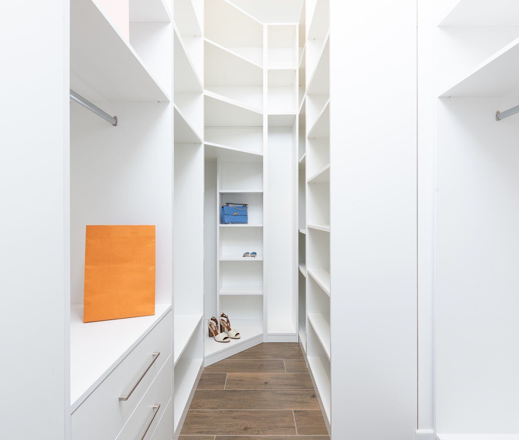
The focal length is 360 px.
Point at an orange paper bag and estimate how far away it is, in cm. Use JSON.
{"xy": [119, 272], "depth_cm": 154.6}
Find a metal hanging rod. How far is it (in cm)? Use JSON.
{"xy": [93, 107], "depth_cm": 146.7}
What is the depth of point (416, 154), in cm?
185.1
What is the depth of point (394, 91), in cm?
185.5
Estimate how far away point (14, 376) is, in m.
0.75
